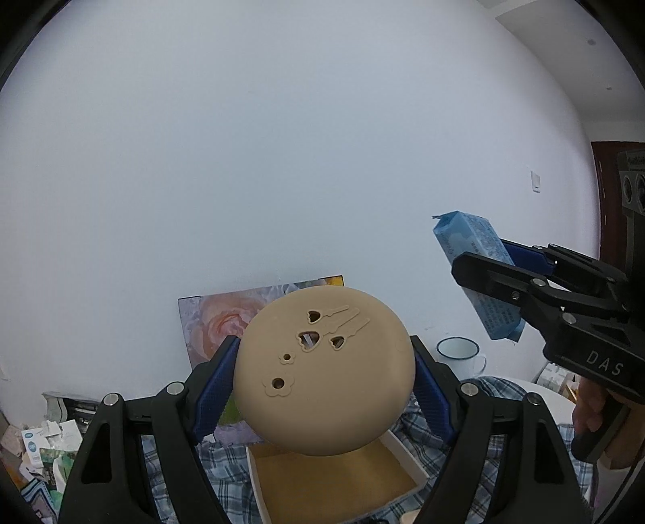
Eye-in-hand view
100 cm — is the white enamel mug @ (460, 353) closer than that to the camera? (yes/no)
yes
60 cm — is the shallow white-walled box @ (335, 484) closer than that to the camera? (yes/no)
yes
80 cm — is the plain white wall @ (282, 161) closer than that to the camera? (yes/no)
yes
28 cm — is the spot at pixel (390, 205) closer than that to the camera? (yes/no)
no
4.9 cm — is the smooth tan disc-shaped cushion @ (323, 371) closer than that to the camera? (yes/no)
no
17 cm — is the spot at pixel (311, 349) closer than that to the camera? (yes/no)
yes
